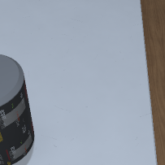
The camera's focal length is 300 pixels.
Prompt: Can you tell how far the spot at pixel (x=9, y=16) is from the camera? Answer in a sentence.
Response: The camera is 21.0 inches from the spot at pixel (x=9, y=16).

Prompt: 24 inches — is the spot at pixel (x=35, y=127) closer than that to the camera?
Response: Yes.

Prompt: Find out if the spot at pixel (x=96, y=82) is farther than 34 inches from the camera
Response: No.

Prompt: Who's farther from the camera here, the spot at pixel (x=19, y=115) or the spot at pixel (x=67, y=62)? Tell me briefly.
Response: The spot at pixel (x=67, y=62), by depth.

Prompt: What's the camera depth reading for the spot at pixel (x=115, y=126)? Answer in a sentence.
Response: It's roughly 14.9 inches from the lens.

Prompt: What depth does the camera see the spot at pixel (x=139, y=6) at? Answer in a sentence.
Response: That's 22.2 inches.

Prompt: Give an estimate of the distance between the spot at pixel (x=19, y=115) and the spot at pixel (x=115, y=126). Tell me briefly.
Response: Approximately 5.3 inches.

